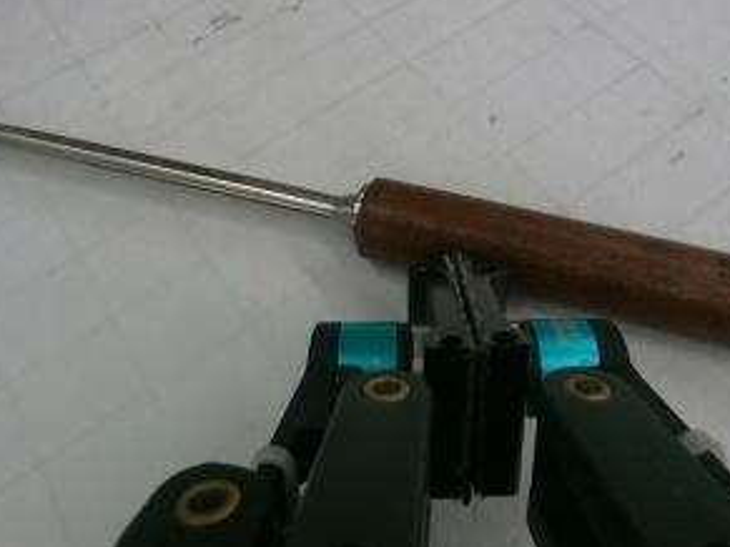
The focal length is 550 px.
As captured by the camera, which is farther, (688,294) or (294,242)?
(294,242)

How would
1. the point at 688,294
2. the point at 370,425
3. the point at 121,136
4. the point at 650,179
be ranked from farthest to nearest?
the point at 121,136 → the point at 650,179 → the point at 688,294 → the point at 370,425

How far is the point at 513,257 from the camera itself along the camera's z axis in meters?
0.095

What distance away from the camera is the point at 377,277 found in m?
0.117

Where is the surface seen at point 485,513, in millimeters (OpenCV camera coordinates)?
(20, 39, 87)

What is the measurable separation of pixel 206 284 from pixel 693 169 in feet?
0.369

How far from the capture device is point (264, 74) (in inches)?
5.79

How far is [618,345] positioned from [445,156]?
0.069 meters

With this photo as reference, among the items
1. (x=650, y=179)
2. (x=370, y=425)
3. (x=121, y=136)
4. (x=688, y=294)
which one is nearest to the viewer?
(x=370, y=425)

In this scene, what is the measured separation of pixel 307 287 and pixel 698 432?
0.078 meters

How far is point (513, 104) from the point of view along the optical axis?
5.27 inches

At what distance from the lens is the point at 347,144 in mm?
134

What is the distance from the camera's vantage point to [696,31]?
13.9 cm

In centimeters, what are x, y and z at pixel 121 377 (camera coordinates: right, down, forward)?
(-4.9, 2.1, 11.3)

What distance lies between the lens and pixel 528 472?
0.276 feet

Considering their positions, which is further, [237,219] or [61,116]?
[61,116]

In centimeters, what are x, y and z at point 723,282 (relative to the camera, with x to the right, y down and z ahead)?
(6.8, 0.2, 9.9)

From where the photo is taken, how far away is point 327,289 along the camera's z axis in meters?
0.117

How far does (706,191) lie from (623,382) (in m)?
0.075

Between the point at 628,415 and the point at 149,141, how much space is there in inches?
4.98

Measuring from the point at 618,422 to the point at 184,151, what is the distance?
11.7 centimetres

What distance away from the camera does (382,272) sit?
117 millimetres

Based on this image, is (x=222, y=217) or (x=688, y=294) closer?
(x=688, y=294)
